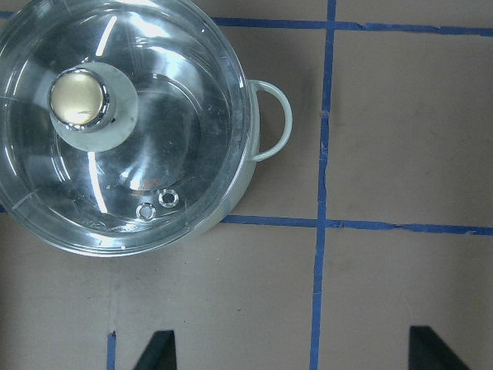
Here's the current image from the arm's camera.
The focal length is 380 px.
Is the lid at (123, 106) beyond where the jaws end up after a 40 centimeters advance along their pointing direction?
nope
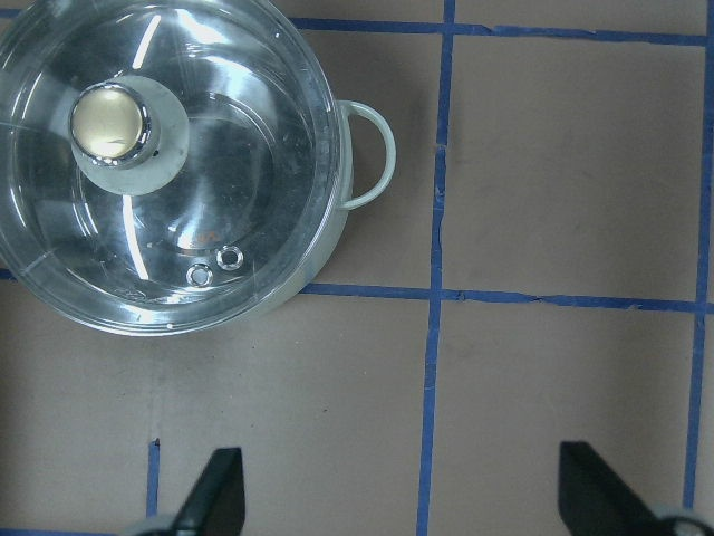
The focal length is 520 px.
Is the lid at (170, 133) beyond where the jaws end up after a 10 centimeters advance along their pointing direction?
yep
